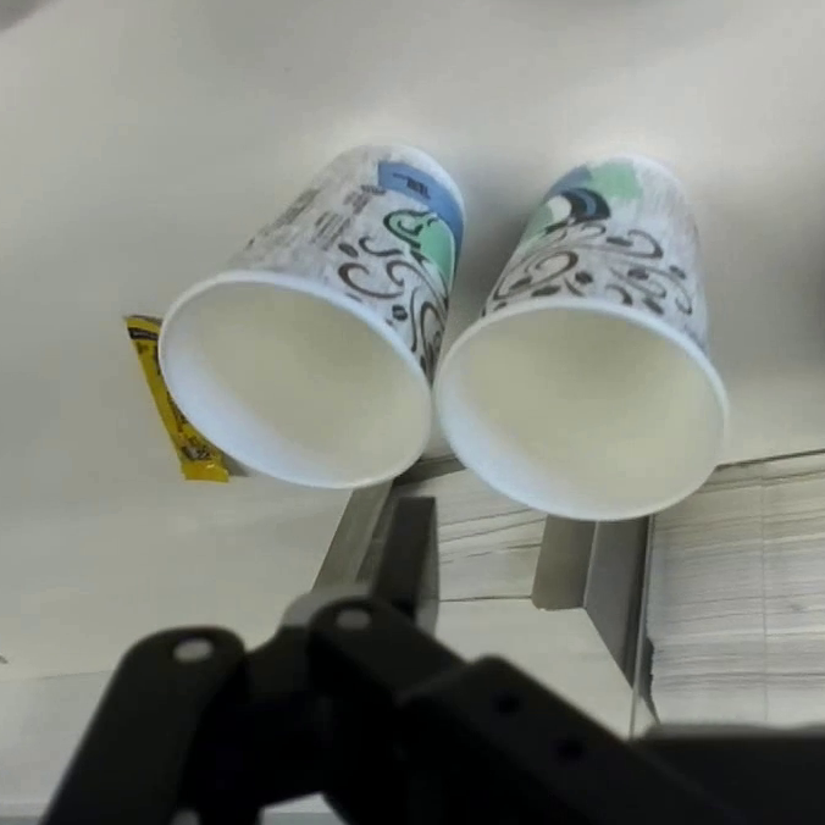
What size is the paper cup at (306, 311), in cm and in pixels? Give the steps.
True span ≈ 11.4 cm
Endpoints: (280, 477), (331, 162)
Apparent span = √((331 - 280)² + (477 - 162)²) = 319 px
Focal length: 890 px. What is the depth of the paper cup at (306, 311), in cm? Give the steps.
Depth = focal length · true span / apparent span = 890 · 11.4 / 319 = 31.8 cm
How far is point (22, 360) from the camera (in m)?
0.469
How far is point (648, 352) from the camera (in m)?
0.263
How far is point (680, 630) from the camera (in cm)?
38.3
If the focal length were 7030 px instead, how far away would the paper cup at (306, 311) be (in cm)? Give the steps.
Depth = focal length · true span / apparent span = 7030 · 11.4 / 319 = 251.2 cm
